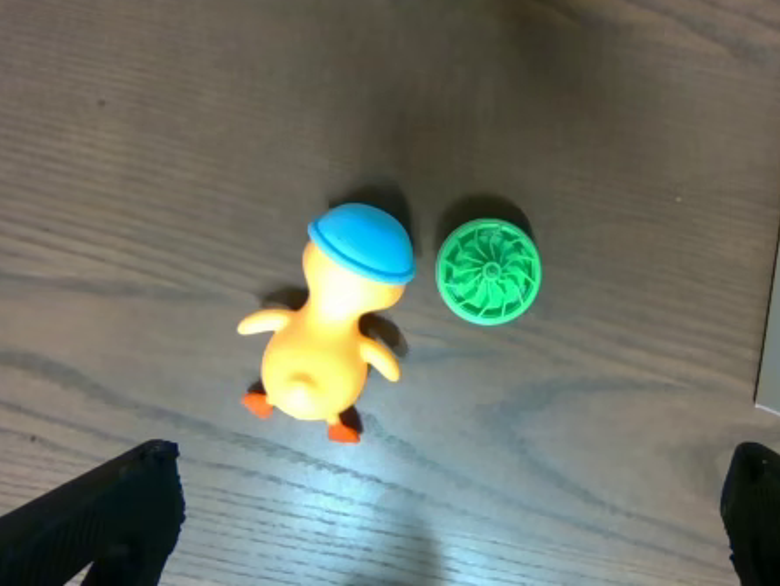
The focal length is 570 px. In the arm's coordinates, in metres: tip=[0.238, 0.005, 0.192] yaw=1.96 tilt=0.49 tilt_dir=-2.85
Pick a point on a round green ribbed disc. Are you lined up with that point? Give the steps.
Round green ribbed disc: at (488, 272)
Going straight down, the gripper lands at: (422, 349)
Error right in the picture ≈ 0.032 m
Error up in the picture ≈ 0.040 m
Picture right, in the arm's axes = (cos(yaw), sin(yaw)) = (cos(1.96), sin(1.96)) = (-0.379, 0.925)
Picture up, in the arm's axes = (-sin(yaw), cos(yaw)) = (-0.925, -0.379)
Move = error right × picture right + error up × picture up = 0.032 × (-0.379, 0.925) + 0.040 × (-0.925, -0.379) = (-0.049, 0.014) m
Target = tip + move = (0.238, 0.005) + (-0.049, 0.014) = (0.189, 0.019) m
Distance to move = √((-0.049)² + 0.014²) = 0.051 m
Lined up (within 0.02 m)? 0.051 ≥ 0.02, so no
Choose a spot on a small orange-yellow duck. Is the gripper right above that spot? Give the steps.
Small orange-yellow duck: at (322, 345)
Going straight down, the gripper lands at: (422, 349)
Error right in the picture ≈ -0.046 m
Error up in the picture ≈ 0.006 m
Picture right, in the arm's axes = (cos(yaw), sin(yaw)) = (cos(1.96), sin(1.96)) = (-0.379, 0.925)
Picture up, in the arm's axes = (-sin(yaw), cos(yaw)) = (-0.925, -0.379)
Move = error right × picture right + error up × picture up = -0.046 × (-0.379, 0.925) + 0.006 × (-0.925, -0.379) = (0.012, -0.045) m
Target = tip + move = (0.238, 0.005) + (0.012, -0.045) = (0.250, -0.040) m
Distance to move = √(0.012² + (-0.045)²) = 0.047 m
Lined up (within 0.02 m)? 0.047 ≥ 0.02, so no
